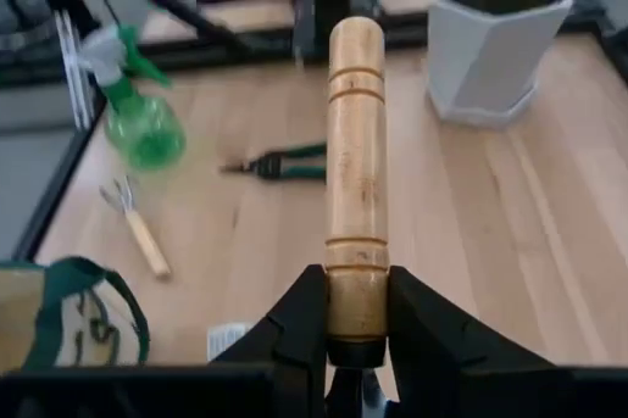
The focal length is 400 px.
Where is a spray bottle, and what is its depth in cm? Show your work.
Position in the image: (145, 133)
Edge pixels: (106, 28), (162, 168)
Span in pixels = sqrt((162 - 106)**2 + (168 - 28)**2) = 151 px
Actual span ~ 16.9 cm
Distance = focal length * actual span / span in pixels = 400 * 16.9 / 151 = 44.8 cm
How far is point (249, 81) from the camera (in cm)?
58.4
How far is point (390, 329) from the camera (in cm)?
9.3
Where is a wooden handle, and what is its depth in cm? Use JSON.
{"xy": [148, 245], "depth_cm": 42.8}
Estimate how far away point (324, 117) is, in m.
0.519
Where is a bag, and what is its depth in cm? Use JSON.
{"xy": [18, 335], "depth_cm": 27.7}
